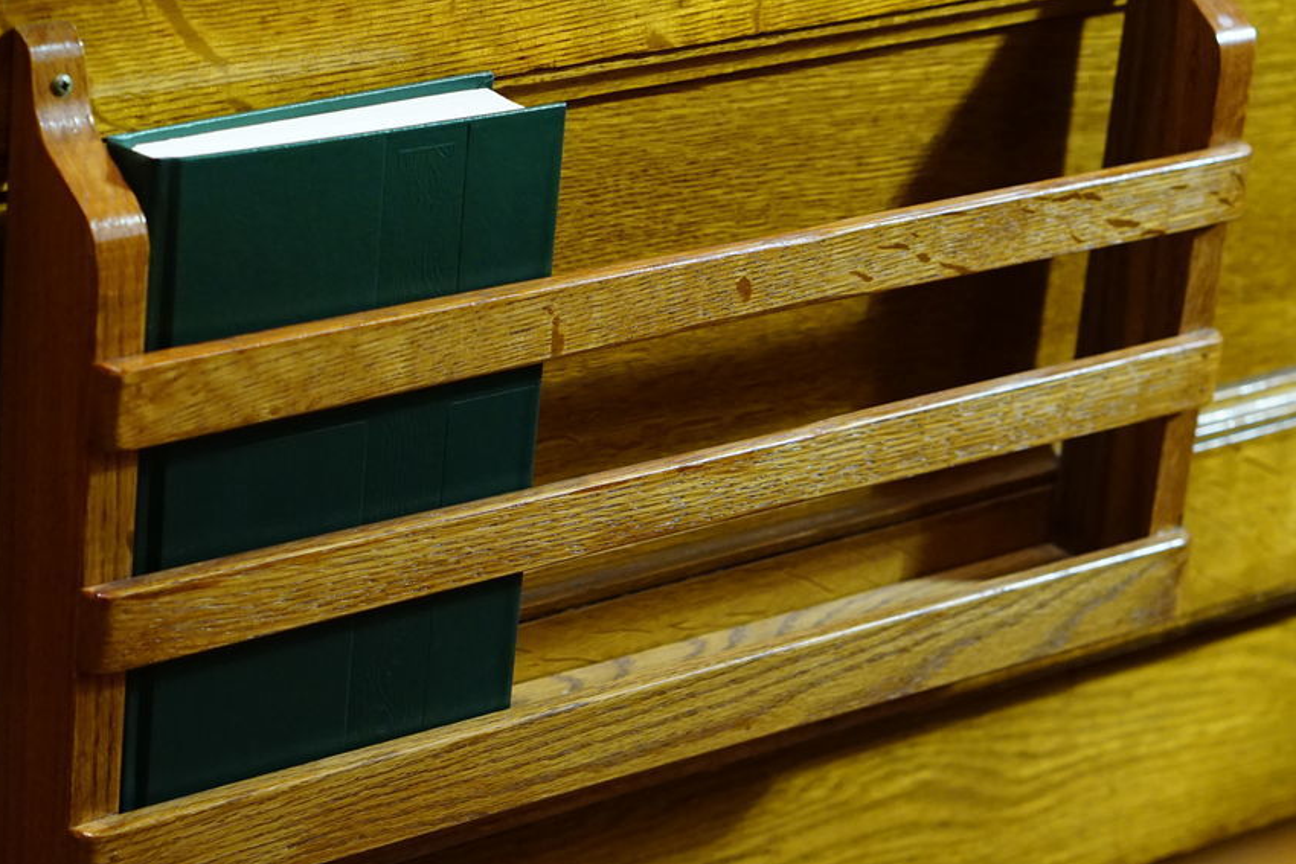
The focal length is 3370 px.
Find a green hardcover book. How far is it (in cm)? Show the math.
Location: (345, 462)
Edge pixels: (279, 767), (380, 93)
Apparent size = √((380 − 279)² + (767 − 93)²) = 682 px
Real size ≈ 22.6 cm
Depth = focal length × real size ÷ apparent size = 3370 × 22.6 ÷ 682 = 111.7 cm
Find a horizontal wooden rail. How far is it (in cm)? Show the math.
Location: (653, 299)
Edge pixels: (98, 409), (1238, 183)
Apparent size = √((1238 − 98)² + (409 − 183)²) = 1162 px
Real size ≈ 39.7 cm
Depth = focal length × real size ÷ apparent size = 3370 × 39.7 ÷ 1162 = 115.1 cm
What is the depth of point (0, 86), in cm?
107.8
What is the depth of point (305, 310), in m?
1.10
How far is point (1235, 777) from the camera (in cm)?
152.4
